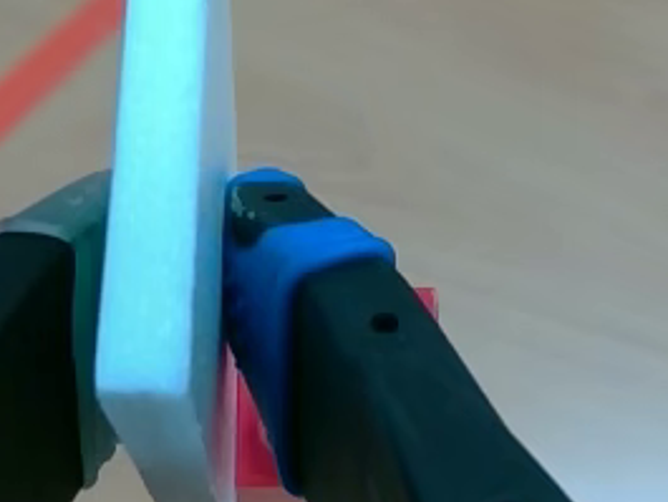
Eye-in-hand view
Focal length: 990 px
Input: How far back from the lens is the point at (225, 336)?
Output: 11.3 cm.
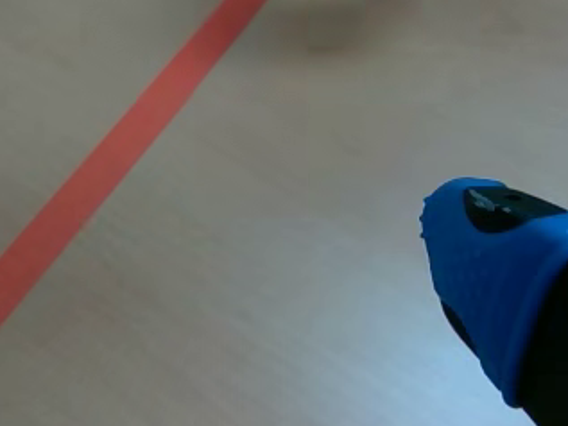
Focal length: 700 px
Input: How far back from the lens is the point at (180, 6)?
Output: 36.5 cm.
